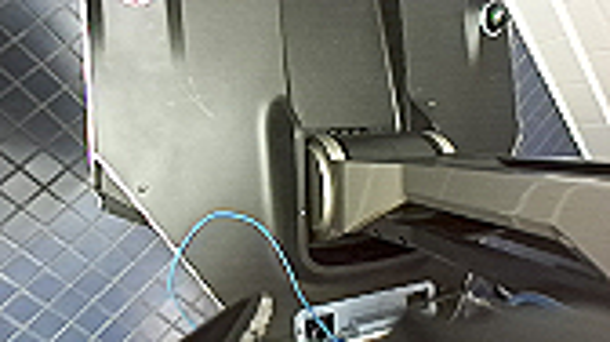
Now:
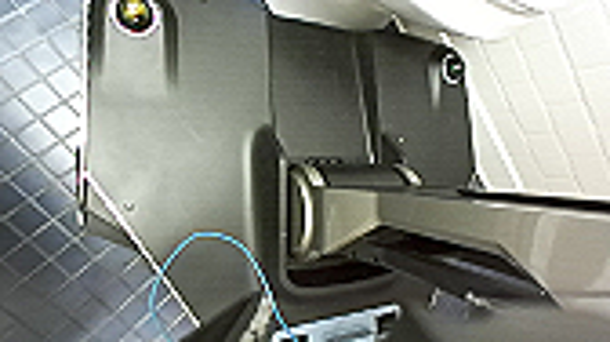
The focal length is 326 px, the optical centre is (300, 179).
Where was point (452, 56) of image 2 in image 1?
[493, 3]
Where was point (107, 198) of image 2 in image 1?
[119, 180]
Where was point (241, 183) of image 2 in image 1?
[256, 159]
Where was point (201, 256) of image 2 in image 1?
[218, 236]
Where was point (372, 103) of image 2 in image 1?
[399, 65]
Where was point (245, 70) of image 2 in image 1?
[255, 36]
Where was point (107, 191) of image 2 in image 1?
[118, 172]
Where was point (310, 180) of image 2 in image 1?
[328, 153]
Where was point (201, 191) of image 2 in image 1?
[215, 169]
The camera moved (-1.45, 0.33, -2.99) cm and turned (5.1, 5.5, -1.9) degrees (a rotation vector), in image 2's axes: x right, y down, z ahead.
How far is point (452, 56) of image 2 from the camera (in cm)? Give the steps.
Match in image 1: (493, 3)
Lens distortion: small
With the camera's turn undone = (493, 3) rotated by (-5.1, -5.5, 1.9) degrees = (451, 52)
Shift in y = 52 - 56 = -4 px, too small to triangulate
Depth by eye ≈ 59.9 cm
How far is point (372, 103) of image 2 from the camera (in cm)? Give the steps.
Match in image 1: (399, 65)
Lens distortion: small
With the camera's turn undone = (399, 65) rotated by (-5.1, -5.5, 1.9) degrees = (367, 102)
Shift in x = 367 - 372 = -5 px, too small to triangulate
Depth by eye ≈ 54.4 cm
